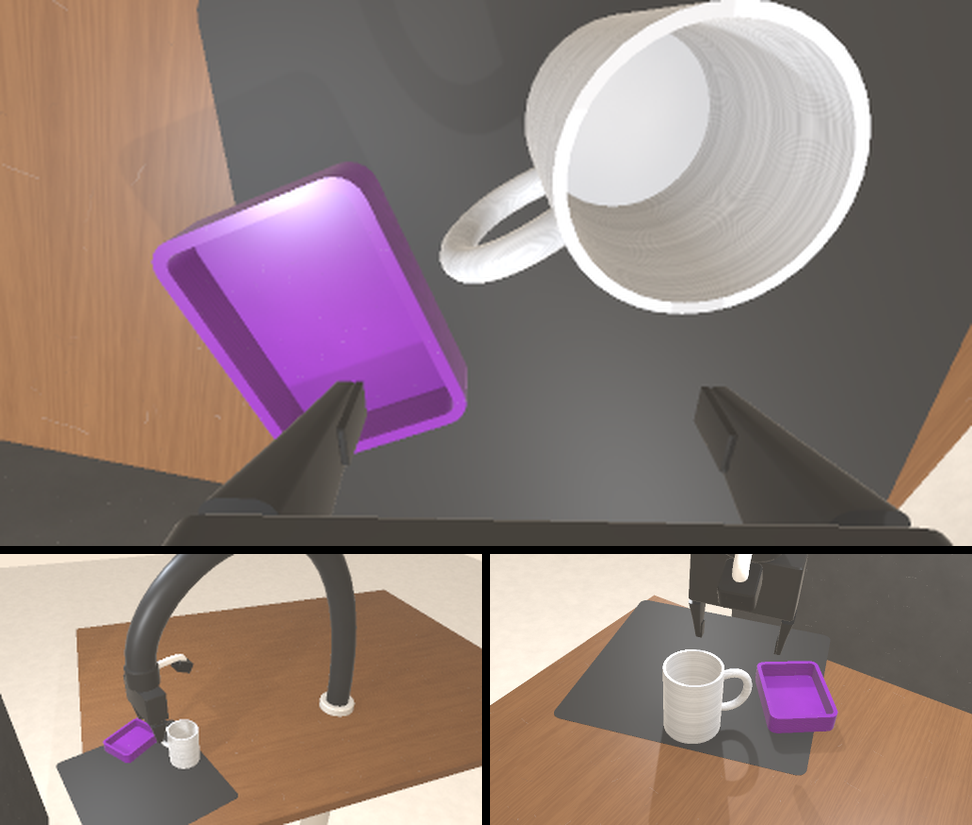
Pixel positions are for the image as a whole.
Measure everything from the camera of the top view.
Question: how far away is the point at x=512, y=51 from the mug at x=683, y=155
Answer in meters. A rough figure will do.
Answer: 0.07

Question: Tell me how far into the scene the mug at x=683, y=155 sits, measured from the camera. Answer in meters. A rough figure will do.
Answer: 0.19

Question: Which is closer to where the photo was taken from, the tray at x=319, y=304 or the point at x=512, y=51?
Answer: point at x=512, y=51

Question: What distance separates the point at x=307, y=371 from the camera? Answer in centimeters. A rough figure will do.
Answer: 23

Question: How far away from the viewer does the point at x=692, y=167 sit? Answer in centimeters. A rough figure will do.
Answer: 19

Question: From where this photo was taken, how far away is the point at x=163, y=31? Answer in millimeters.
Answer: 181

